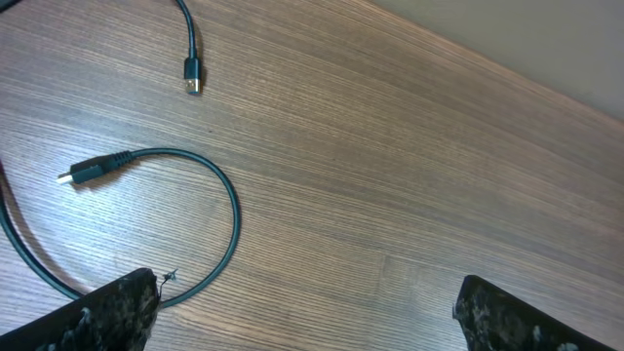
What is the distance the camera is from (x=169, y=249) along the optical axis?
0.838 ft

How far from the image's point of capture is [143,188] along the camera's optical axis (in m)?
0.262

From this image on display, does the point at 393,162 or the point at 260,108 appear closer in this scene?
the point at 260,108

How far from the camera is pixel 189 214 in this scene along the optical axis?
0.873 ft

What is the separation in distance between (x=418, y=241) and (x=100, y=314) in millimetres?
291

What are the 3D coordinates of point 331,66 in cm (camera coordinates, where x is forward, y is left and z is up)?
(34.0, -2.1, 11.8)

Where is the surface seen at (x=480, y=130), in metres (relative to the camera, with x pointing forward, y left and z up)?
(0.372, -0.198, 0.055)

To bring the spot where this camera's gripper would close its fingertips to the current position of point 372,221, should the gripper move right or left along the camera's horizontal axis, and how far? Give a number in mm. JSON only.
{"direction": "right", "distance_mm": 60}

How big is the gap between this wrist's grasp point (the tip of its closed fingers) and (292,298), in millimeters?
190

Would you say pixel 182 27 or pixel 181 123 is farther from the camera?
pixel 182 27

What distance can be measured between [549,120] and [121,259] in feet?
1.655

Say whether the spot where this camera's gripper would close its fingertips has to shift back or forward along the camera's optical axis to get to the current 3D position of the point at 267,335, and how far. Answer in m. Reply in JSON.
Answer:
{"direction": "forward", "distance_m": 0.163}

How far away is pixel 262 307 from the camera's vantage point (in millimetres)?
263

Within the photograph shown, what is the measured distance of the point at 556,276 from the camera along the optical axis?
348 millimetres

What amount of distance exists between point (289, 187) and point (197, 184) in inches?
3.18

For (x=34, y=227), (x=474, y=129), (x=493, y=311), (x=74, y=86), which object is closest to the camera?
(x=493, y=311)

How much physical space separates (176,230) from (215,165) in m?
0.064

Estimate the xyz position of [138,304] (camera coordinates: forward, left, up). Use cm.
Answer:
(8.5, 4.7, -3.5)

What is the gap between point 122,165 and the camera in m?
0.255

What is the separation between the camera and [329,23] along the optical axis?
0.353 meters

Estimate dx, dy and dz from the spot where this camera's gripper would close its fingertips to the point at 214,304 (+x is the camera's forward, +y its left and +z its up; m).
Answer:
(0.158, 0.078, -0.070)

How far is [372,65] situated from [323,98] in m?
0.077

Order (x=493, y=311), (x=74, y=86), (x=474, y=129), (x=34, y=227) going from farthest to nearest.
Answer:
(x=474, y=129) > (x=74, y=86) > (x=34, y=227) > (x=493, y=311)

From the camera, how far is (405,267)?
30.4cm

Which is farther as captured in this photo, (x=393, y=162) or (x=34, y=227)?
(x=393, y=162)

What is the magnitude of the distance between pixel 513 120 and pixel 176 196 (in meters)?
0.394

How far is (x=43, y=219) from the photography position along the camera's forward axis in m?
0.238
